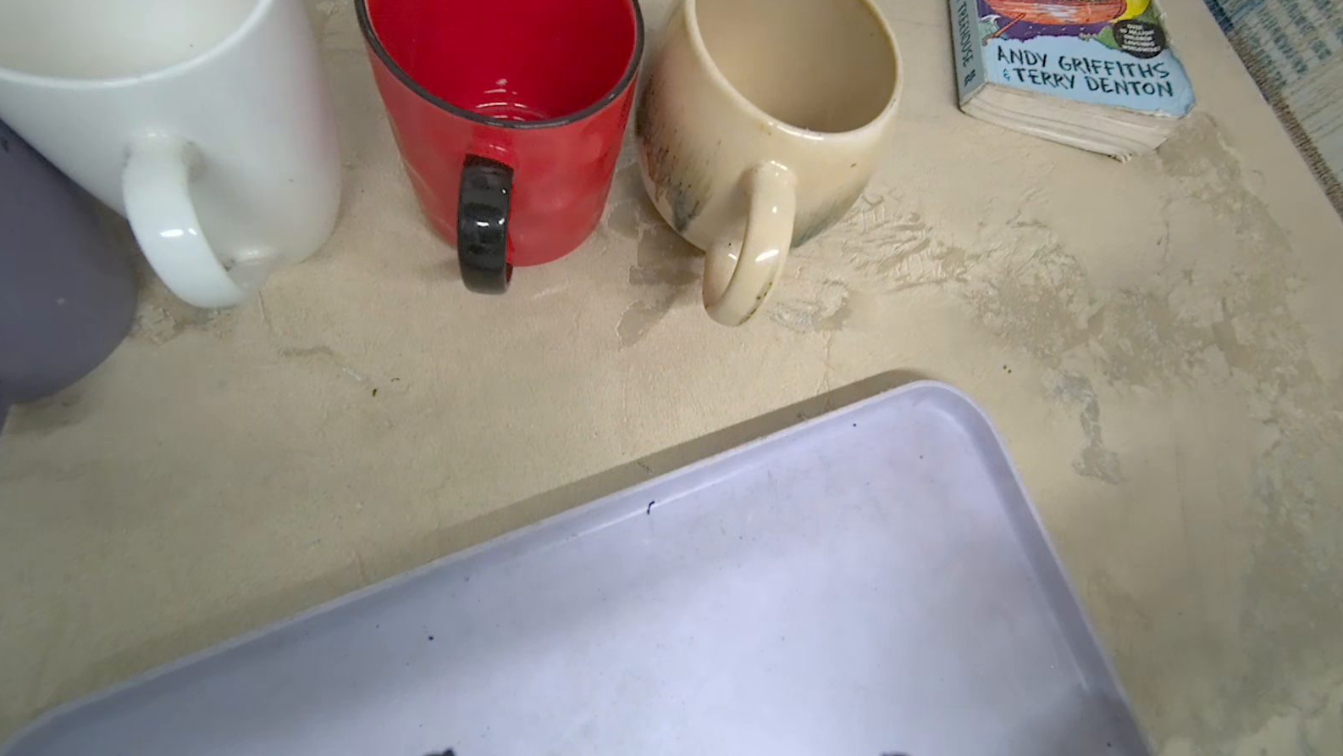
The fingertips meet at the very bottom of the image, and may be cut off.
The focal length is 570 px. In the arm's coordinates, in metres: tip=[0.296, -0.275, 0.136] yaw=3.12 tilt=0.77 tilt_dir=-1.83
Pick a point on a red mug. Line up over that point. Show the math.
Red mug: pixel (500, 17)
Going straight down, the gripper lands at: (588, 653)
Offset right in the picture ≈ -0.046 m
Offset up in the picture ≈ 0.221 m
Picture right, in the arm's axes = (cos(yaw), sin(yaw)) = (cos(3.12), sin(3.12)) = (-1.000, 0.022)
Picture up, in the arm's axes = (-sin(yaw), cos(yaw)) = (-0.022, -1.000)
Move = offset right × picture right + offset up × picture up = -0.046 × (-1.000, 0.022) + 0.221 × (-0.022, -1.000) = (0.041, -0.222) m
Goal = tip + move = (0.296, -0.275) + (0.041, -0.222) = (0.337, -0.497) m
Length of the move = √(0.041² + (-0.222)²) = 0.226 m
Lined up before moving (within 0.02 m)? 0.226 ≥ 0.02, so no
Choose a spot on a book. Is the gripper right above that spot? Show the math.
Book: pixel (1069, 70)
Going straight down, the gripper lands at: (588, 653)
Offset right in the picture ≈ 0.276 m
Offset up in the picture ≈ 0.296 m
Picture right, in the arm's axes = (cos(yaw), sin(yaw)) = (cos(3.12), sin(3.12)) = (-1.000, 0.022)
Picture up, in the arm's axes = (-sin(yaw), cos(yaw)) = (-0.022, -1.000)
Move = offset right × picture right + offset up × picture up = 0.276 × (-1.000, 0.022) + 0.296 × (-0.022, -1.000) = (-0.283, -0.290) m
Goal = tip + move = (0.296, -0.275) + (-0.283, -0.290) = (0.013, -0.565) m
Length of the move = √((-0.283)² + (-0.290)²) = 0.405 m
Lined up (within 0.02 m)? 0.405 ≥ 0.02, so no
